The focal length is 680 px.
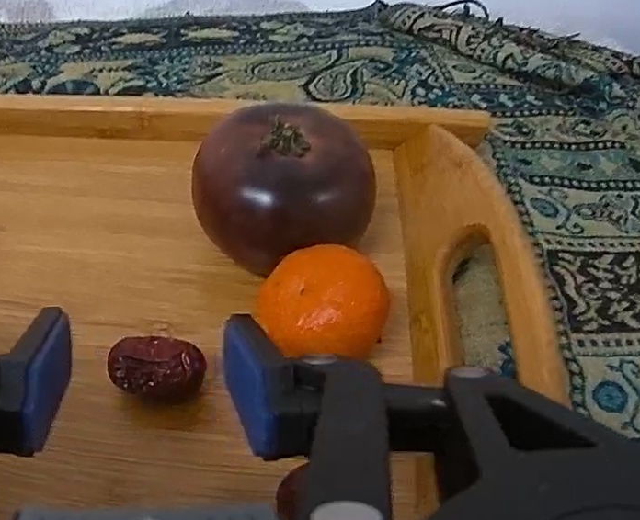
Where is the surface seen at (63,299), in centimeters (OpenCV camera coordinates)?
(-8.8, 1.5, 22.8)

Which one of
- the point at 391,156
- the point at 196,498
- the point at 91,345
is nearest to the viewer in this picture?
the point at 196,498

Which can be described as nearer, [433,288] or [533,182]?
[433,288]

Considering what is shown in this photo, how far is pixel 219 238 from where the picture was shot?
0.233m

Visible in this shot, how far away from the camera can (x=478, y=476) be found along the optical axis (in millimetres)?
72

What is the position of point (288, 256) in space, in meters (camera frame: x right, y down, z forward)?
(-0.010, -0.001, 0.209)

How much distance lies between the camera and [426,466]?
178 millimetres

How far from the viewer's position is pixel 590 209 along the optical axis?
29.9 centimetres

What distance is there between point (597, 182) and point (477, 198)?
0.112m

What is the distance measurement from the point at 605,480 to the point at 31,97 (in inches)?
11.80

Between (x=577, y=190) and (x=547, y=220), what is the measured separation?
0.116 ft

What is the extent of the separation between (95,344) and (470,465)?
16.5cm

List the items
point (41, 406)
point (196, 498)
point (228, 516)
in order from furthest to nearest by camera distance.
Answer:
point (196, 498), point (41, 406), point (228, 516)

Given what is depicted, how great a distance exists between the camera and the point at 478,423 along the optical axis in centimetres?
8.4

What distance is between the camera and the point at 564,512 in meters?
0.064

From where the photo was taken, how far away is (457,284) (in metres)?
0.255

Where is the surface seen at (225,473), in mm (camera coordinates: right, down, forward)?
(-24, 61, 186)

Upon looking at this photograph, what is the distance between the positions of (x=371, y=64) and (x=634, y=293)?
21.0cm

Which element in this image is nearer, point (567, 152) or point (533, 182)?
point (533, 182)

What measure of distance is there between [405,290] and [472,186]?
0.044 metres

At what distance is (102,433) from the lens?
0.631ft

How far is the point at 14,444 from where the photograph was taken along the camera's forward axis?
0.088 meters

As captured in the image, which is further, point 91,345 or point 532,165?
point 532,165
